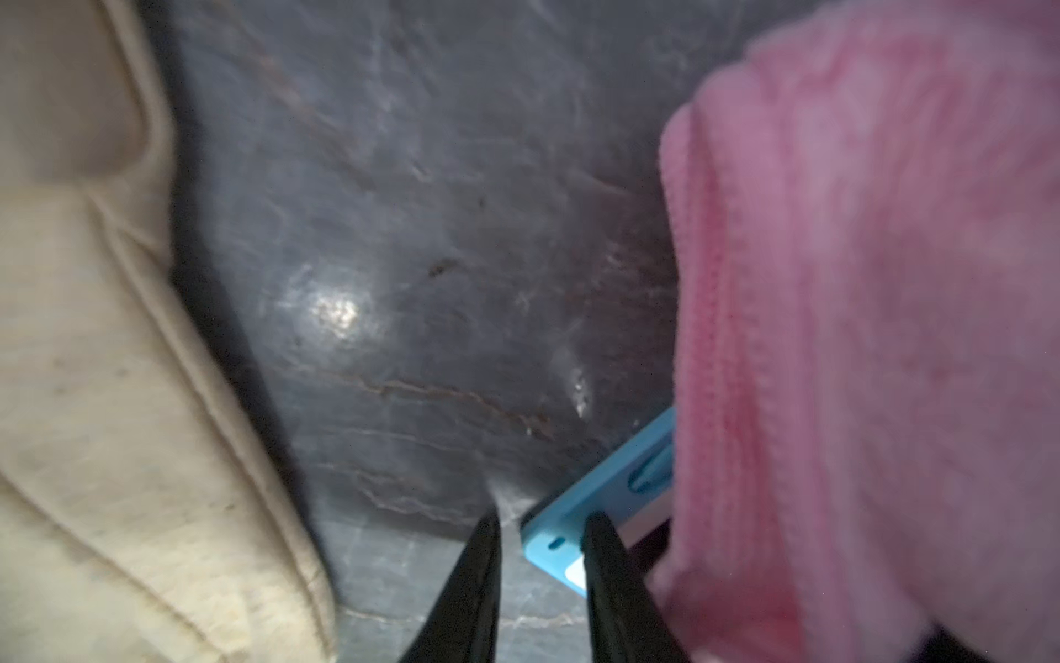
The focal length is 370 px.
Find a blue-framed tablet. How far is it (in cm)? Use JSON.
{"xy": [627, 484], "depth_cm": 9.1}
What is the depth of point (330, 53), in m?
0.055
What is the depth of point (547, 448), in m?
0.090
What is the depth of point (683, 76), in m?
0.063
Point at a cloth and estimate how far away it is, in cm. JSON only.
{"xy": [160, 560], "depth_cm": 7.6}
